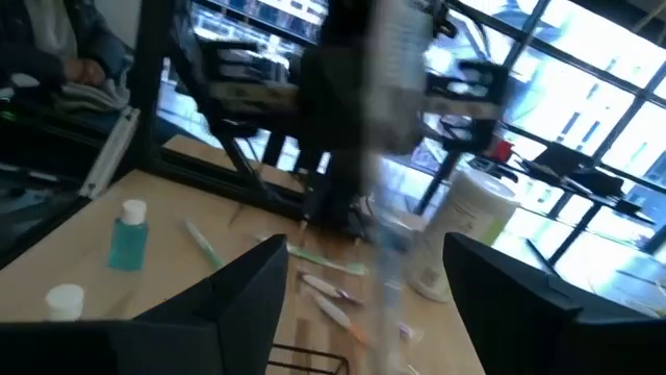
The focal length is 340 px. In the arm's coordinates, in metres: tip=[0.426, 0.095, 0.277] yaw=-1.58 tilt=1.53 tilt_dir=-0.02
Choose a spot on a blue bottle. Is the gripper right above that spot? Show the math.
Blue bottle: pixel (130, 227)
Going straight down, the gripper lands: below the image
Error right in the image ≈ -0.189 m
Error up in the image ≈ 0.235 m
Image right, in the arm's axes = (cos(yaw), sin(yaw)) = (cos(-1.58), sin(-1.58)) = (-0.009, -1.000)
Image up, in the arm's axes = (-sin(yaw), cos(yaw)) = (1.000, -0.009)
Move = error right × image right + error up × image up = -0.189 × (-0.009, -1.000) + 0.235 × (1.000, -0.009) = (0.237, 0.187) m
Target = tip + move = (0.426, 0.095) + (0.237, 0.187) = (0.663, 0.282) m
Distance to move = √(0.237² + 0.187²) = 0.302 m
Lined up (within 0.02 m)? 0.302 ≥ 0.02, so no
